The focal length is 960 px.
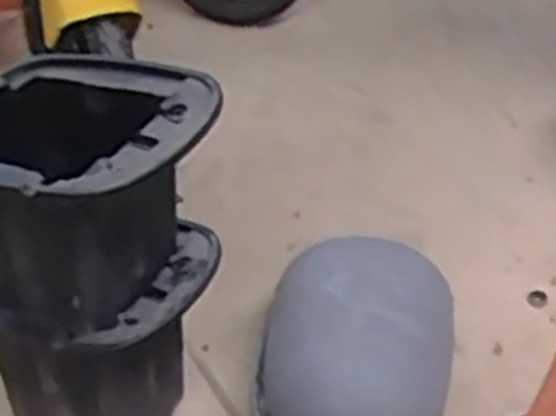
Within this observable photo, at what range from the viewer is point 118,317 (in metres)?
1.204

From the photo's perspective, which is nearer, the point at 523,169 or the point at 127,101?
the point at 127,101

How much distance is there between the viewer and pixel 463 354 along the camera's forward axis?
5.288 ft

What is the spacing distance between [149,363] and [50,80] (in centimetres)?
39.9

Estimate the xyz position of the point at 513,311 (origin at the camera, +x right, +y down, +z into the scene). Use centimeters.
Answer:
(41.3, 18.1, 165.3)

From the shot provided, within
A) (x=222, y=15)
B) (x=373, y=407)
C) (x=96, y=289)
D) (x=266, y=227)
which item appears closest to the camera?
(x=96, y=289)

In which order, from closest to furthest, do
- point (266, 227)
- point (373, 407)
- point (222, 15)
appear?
point (373, 407), point (266, 227), point (222, 15)

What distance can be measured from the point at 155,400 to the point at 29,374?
0.200m

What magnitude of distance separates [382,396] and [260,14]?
123.0cm

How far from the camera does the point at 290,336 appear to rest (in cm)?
138.5

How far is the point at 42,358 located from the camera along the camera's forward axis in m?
1.273

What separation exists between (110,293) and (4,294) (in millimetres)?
188

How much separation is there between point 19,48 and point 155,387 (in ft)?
5.028

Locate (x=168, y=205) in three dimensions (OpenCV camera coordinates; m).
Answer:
(-0.128, -0.002, 1.171)

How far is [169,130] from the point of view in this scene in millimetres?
1051

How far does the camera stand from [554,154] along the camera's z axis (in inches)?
79.63

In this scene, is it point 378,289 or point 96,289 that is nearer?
point 96,289

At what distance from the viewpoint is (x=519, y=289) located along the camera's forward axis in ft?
5.522

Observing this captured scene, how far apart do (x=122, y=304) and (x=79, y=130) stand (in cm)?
21.7

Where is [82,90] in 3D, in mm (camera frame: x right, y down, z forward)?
(-225, -135, 1170)

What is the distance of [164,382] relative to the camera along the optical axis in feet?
4.700

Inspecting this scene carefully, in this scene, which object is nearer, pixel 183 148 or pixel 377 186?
pixel 183 148

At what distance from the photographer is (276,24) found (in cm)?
230.5
